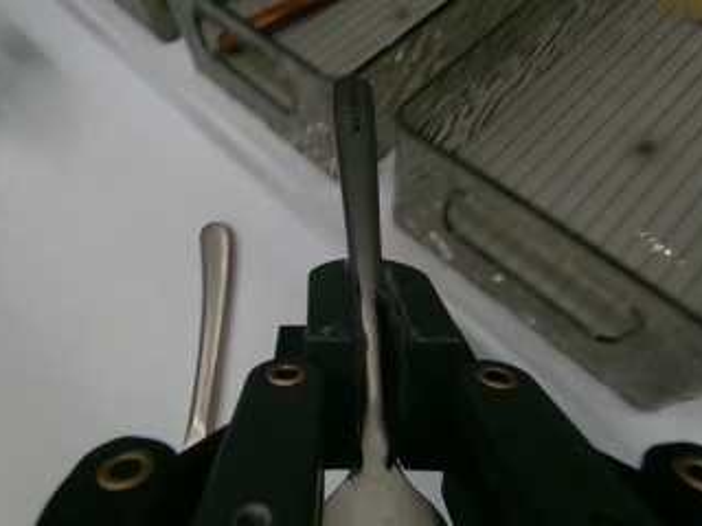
What is the distance between the camera and the metal utensil near <356, 165>? 0.139m.
distance camera the surface at <356, 25> 0.326m.
What's the range from the camera to the surface at <485, 121>? 0.282m.
Quick one: depth of the surface at <512, 117>? 0.285m.
Give me the depth of the surface at <479, 307>. 0.234m.
